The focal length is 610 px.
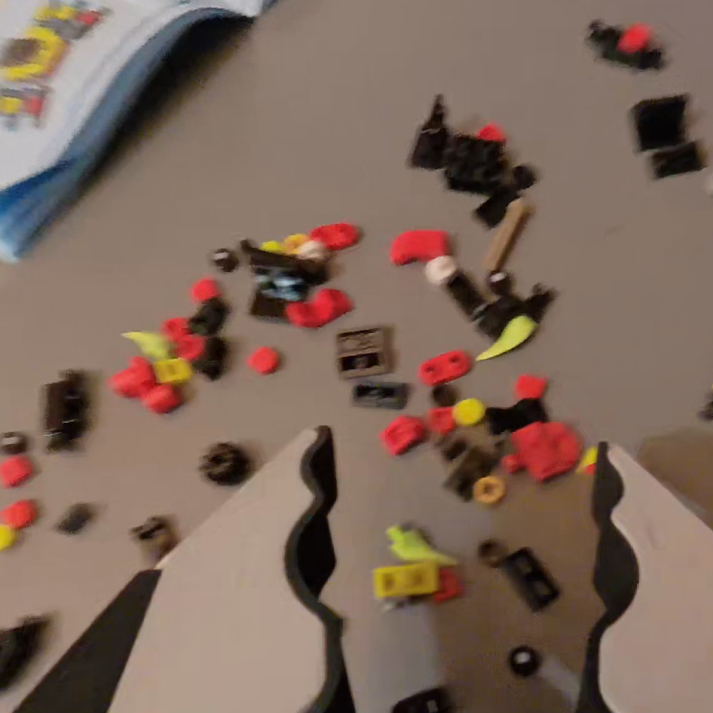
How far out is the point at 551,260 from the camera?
7.74 inches

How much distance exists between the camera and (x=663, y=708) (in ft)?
0.190

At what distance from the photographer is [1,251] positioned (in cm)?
25.2

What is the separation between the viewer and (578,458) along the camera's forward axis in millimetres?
163

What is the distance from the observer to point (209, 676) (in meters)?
0.073

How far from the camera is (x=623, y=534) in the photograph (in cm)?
9.0

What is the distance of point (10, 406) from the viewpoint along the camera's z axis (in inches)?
8.82

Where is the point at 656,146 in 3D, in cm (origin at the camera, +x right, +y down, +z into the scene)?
(10.0, -6.7, 20.5)

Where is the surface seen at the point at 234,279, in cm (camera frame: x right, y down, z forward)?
(-3.7, -2.2, 22.5)

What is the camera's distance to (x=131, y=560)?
0.186 m

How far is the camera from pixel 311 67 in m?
0.260

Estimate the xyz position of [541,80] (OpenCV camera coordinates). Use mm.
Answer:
(67, -92, 231)
